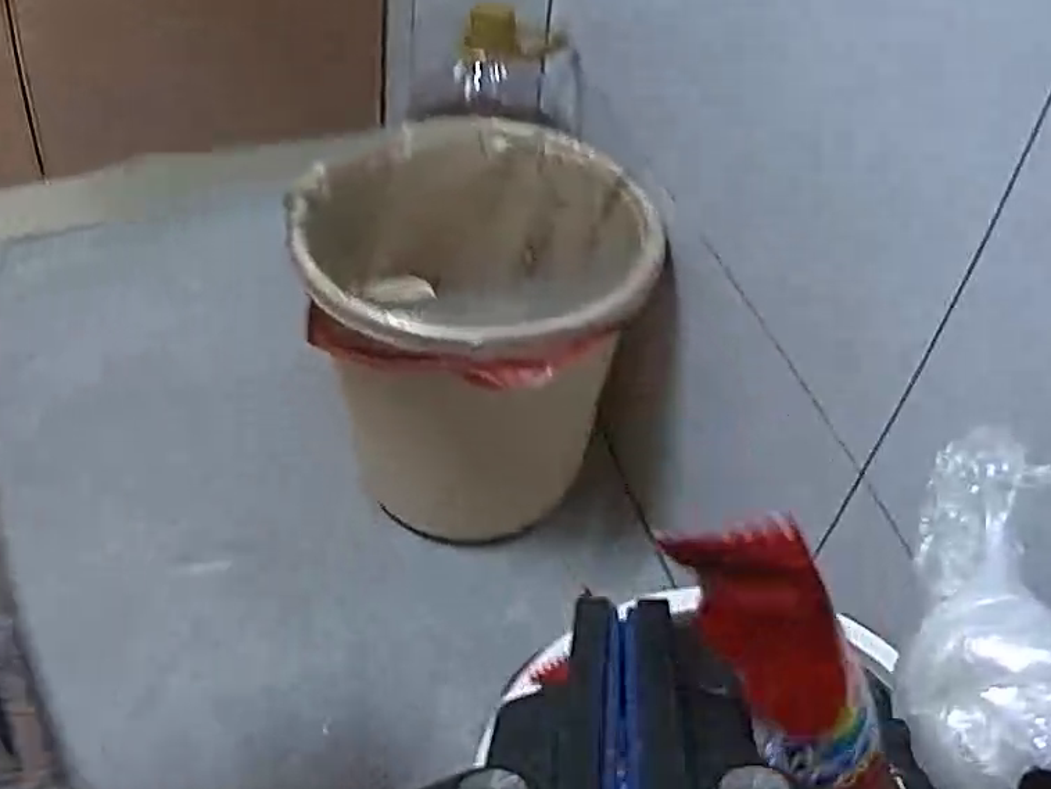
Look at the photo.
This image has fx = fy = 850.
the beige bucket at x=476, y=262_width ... 0.247 m
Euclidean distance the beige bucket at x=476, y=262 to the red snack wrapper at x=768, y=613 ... 0.670 m
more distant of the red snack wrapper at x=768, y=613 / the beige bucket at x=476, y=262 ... The beige bucket
